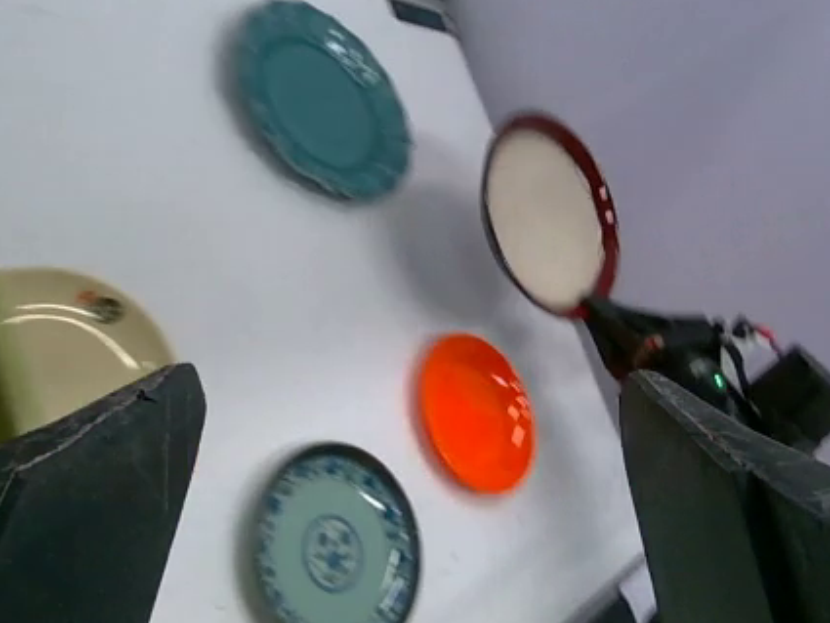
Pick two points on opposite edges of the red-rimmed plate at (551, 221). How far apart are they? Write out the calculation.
True span ≈ 19.4 cm
Edges: (550, 118), (550, 311)
Span in pixels = 311 - 118 = 193 px
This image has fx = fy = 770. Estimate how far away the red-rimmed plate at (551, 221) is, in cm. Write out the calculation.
Depth = focal length × true span / span in pixels = 770 × 19.4 / 193 = 77.4 cm
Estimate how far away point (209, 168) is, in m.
0.60
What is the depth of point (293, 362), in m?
0.59
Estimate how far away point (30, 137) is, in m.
0.50
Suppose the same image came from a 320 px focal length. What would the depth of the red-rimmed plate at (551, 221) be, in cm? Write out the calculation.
Depth = focal length × true span / span in pixels = 320 × 19.4 / 193 = 32.2 cm
